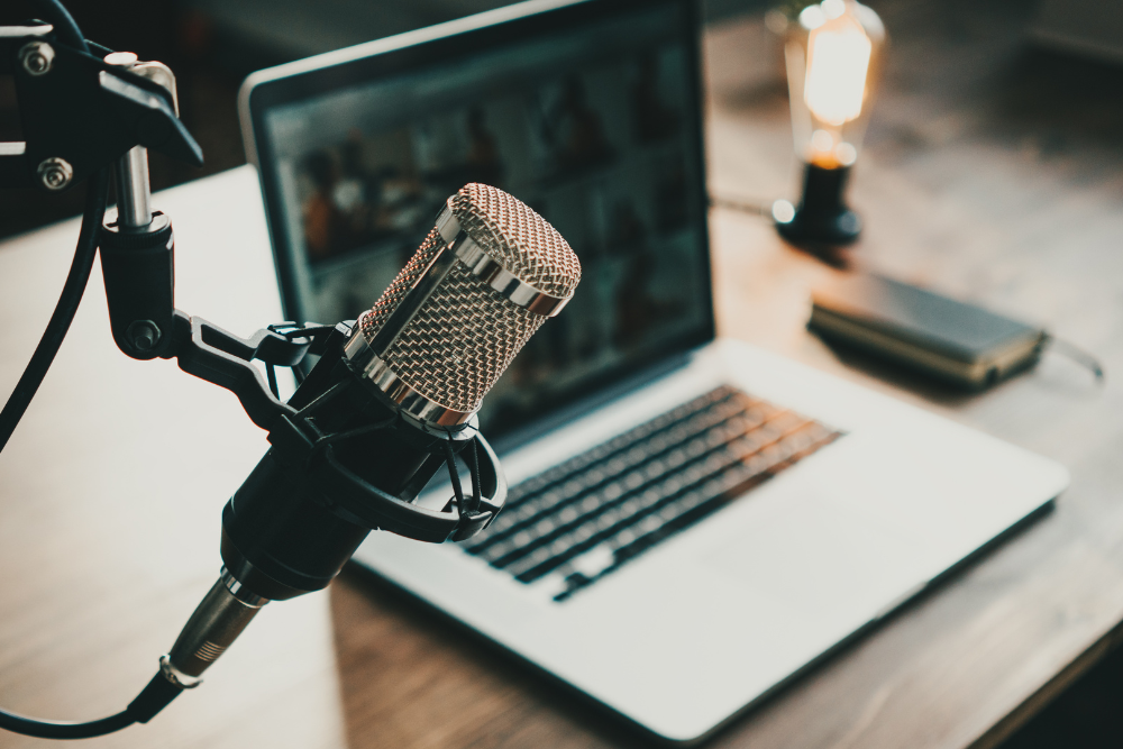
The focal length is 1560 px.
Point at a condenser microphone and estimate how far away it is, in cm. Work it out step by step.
Position in the image: (386, 417)
Edges: (181, 686), (541, 218)
Size in pixels = √((541 - 181)² + (686 - 218)²) = 590 px
True size ≈ 18.8 cm
Depth = focal length × true size / size in pixels = 1560 × 18.8 / 590 = 49.7 cm
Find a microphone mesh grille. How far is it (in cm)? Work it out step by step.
Position in the image: (469, 303)
Edges: (413, 389), (532, 211)
Size in pixels = √((532 - 413)² + (389 - 211)²) = 214 px
True size ≈ 6.6 cm
Depth = focal length × true size / size in pixels = 1560 × 6.6 / 214 = 48.1 cm
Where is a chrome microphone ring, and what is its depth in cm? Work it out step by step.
Position in the image: (494, 268)
Edges: (437, 222), (554, 316)
Size in pixels = √((554 - 437)² + (316 - 222)²) = 150 px
True size ≈ 4.5 cm
Depth = focal length × true size / size in pixels = 1560 × 4.5 / 150 = 46.8 cm
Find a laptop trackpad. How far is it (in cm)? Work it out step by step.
Position in the image: (820, 559)
Edges: (708, 553), (923, 577)
Size in pixels = √((923 - 708)² + (577 - 553)²) = 216 px
True size ≈ 11.0 cm
Depth = focal length × true size / size in pixels = 1560 × 11.0 / 216 = 79.4 cm
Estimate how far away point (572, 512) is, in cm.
82.8
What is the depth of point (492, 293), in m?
0.48
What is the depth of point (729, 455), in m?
0.89
